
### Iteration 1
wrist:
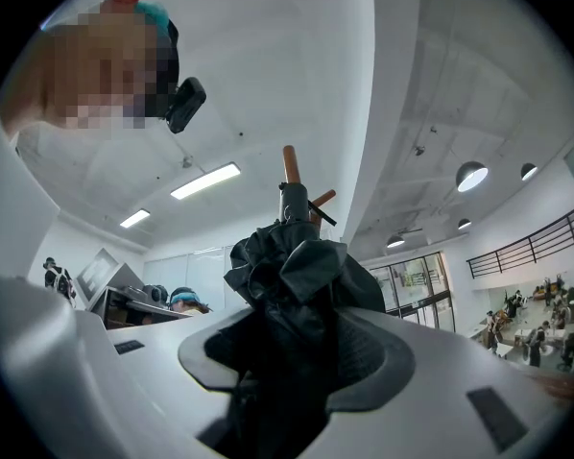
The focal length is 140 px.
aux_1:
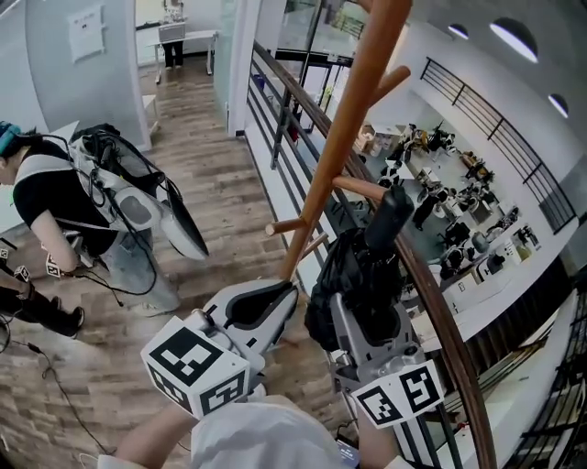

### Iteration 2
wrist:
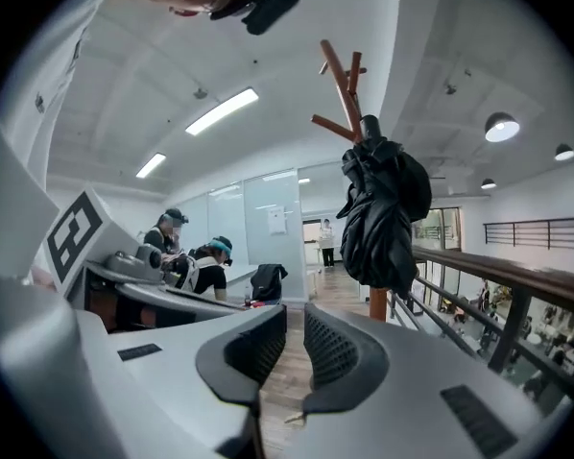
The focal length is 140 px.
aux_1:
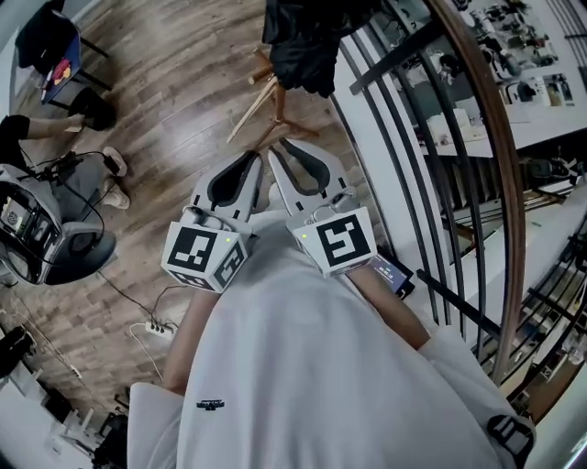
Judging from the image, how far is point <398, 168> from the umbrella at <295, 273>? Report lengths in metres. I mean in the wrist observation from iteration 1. 3.6 meters
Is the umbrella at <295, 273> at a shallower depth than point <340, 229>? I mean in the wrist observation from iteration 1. yes
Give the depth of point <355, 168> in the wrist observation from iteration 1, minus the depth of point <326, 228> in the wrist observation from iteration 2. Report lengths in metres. -3.1 meters
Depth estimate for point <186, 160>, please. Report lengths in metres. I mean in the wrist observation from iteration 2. 3.3 meters
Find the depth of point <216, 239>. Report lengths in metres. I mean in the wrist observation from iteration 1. 3.1 meters
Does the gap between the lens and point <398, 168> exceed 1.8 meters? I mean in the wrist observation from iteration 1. yes
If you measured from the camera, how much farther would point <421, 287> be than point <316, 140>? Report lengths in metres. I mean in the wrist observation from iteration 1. 1.9 meters
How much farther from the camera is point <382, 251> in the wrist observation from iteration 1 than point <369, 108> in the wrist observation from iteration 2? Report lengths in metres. 3.3 meters
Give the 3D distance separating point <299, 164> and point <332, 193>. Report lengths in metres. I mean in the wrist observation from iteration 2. 1.5 meters
